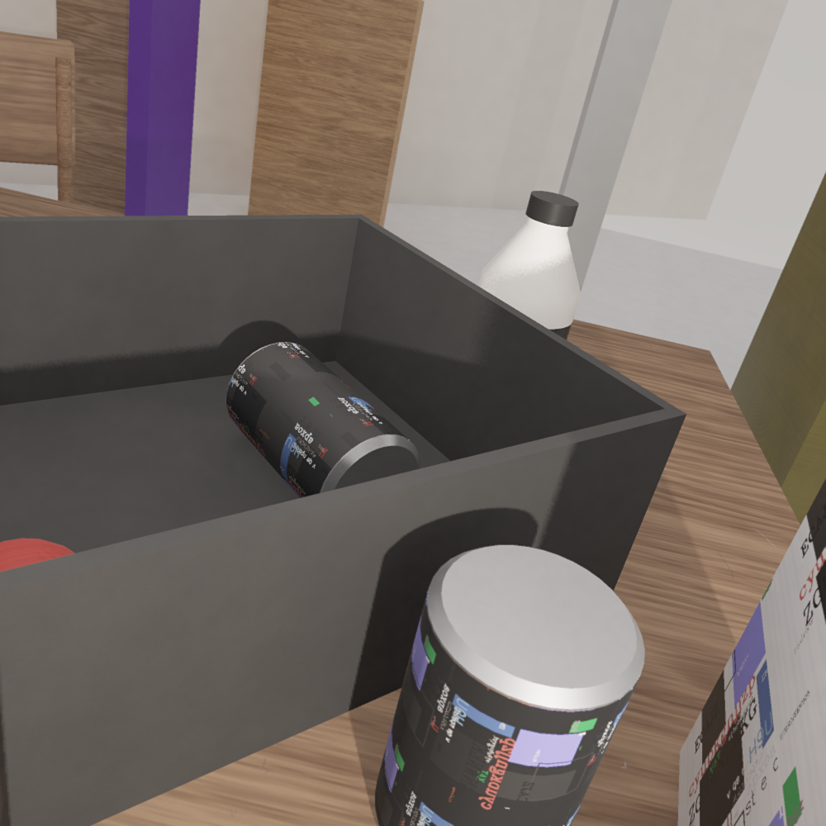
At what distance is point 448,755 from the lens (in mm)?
258

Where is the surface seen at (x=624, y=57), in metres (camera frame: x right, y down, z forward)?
(0.425, -0.713, 1.612)

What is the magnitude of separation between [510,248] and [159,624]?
32.9 cm

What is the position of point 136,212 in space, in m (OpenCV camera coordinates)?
(-0.870, -0.631, 2.531)

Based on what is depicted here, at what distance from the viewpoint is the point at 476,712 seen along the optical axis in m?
0.245

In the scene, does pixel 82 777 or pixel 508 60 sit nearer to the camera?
pixel 82 777

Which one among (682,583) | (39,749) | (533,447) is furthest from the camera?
(682,583)

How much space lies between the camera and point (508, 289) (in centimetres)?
49.2

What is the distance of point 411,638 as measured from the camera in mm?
352

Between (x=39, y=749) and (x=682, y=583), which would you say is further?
(x=682, y=583)

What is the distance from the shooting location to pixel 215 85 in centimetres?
353.2

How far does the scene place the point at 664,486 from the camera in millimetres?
575

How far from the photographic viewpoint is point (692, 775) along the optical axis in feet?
1.101

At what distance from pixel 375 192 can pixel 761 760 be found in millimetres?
3368

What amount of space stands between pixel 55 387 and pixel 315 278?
0.631 ft

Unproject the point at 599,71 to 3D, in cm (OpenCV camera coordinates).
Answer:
(37.8, -69.3, 162.9)

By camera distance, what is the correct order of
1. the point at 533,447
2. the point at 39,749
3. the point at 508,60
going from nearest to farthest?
the point at 39,749
the point at 533,447
the point at 508,60

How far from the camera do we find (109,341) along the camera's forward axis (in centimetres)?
51.8

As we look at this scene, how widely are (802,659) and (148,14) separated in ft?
8.159

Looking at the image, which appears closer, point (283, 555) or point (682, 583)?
point (283, 555)

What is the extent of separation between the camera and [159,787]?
0.981 ft

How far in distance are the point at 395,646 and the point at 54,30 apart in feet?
11.520

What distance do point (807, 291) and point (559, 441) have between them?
1126mm
